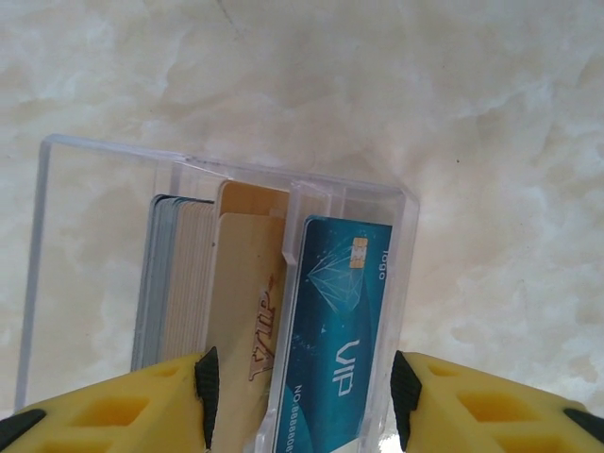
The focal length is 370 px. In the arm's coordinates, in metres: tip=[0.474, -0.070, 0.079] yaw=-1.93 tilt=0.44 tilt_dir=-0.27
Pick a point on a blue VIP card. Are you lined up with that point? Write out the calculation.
Blue VIP card: at (335, 330)
Going straight down, the gripper lands at: (307, 341)
Gap right in the image ≈ 0.009 m
Gap up in the image ≈ 0.000 m
Image right, in the arm's axes = (cos(yaw), sin(yaw)) = (cos(-1.93), sin(-1.93)) = (-0.352, -0.936)
Image up, in the arm's axes = (-sin(yaw), cos(yaw)) = (0.936, -0.352)
Move = gap right × image right + gap up × image up = 0.009 × (-0.352, -0.936) + 0.000 × (0.936, -0.352) = (-0.003, -0.008) m
New position = tip + move = (0.474, -0.070) + (-0.003, -0.008) = (0.471, -0.078) m
Length of the move = √((-0.003)² + (-0.008)²) = 0.009 m
Lined up (within 0.02 m)? 0.009 < 0.02, so yes
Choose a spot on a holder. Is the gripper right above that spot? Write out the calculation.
Holder: at (85, 245)
Going straight down, the gripper lands at: (307, 341)
Gap right in the image ≈ -0.097 m
Gap up in the image ≈ 0.029 m
Image right, in the arm's axes = (cos(yaw), sin(yaw)) = (cos(-1.93), sin(-1.93)) = (-0.352, -0.936)
Image up, in the arm's axes = (-sin(yaw), cos(yaw)) = (0.936, -0.352)
Move = gap right × image right + gap up × image up = -0.097 × (-0.352, -0.936) + 0.029 × (0.936, -0.352) = (0.061, 0.081) m
New position = tip + move = (0.474, -0.070) + (0.061, 0.081) = (0.535, 0.011) m
Length of the move = √(0.061² + 0.081²) = 0.101 m
Lined up (within 0.02 m)? 0.101 ≥ 0.02, so no
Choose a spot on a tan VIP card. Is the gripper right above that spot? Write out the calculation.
Tan VIP card: at (241, 311)
Going straight down, the gripper lands at: (307, 341)
Gap right in the image ≈ -0.018 m
Gap up in the image ≈ 0.013 m
Image right, in the arm's axes = (cos(yaw), sin(yaw)) = (cos(-1.93), sin(-1.93)) = (-0.352, -0.936)
Image up, in the arm's axes = (-sin(yaw), cos(yaw)) = (0.936, -0.352)
Move = gap right × image right + gap up × image up = -0.018 × (-0.352, -0.936) + 0.013 × (0.936, -0.352) = (0.019, 0.012) m
New position = tip + move = (0.474, -0.070) + (0.019, 0.012) = (0.493, -0.058) m
Length of the move = √(0.019² + 0.012²) = 0.022 m
Lined up (within 0.02 m)? 0.022 ≥ 0.02, so no
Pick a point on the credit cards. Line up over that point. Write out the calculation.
Credit cards: at (170, 274)
Going straight down, the gripper lands at: (307, 341)
Gap right in the image ≈ -0.034 m
Gap up in the image ≈ 0.025 m
Image right, in the arm's axes = (cos(yaw), sin(yaw)) = (cos(-1.93), sin(-1.93)) = (-0.352, -0.936)
Image up, in the arm's axes = (-sin(yaw), cos(yaw)) = (0.936, -0.352)
Move = gap right × image right + gap up × image up = -0.034 × (-0.352, -0.936) + 0.025 × (0.936, -0.352) = (0.035, 0.023) m
New position = tip + move = (0.474, -0.070) + (0.035, 0.023) = (0.509, -0.047) m
Length of the move = √(0.035² + 0.023²) = 0.042 m
Lined up already (within 0.02 m)? 0.042 ≥ 0.02, so no
